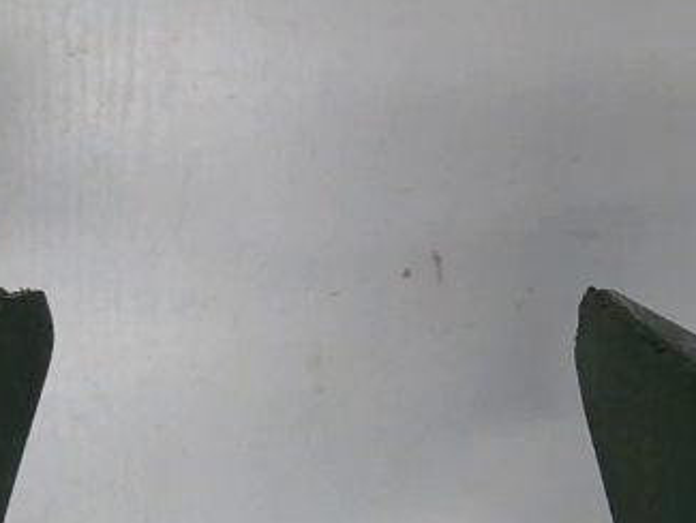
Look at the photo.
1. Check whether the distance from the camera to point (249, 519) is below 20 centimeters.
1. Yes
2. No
2.
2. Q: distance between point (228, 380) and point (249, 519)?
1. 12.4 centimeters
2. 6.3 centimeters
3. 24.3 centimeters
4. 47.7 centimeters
2.
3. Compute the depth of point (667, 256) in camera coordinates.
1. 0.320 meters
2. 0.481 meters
2.
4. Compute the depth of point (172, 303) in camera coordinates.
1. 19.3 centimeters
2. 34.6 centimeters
2.
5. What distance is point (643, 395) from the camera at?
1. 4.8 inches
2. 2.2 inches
1.
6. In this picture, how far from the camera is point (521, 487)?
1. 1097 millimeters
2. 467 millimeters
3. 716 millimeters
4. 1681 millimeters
2.
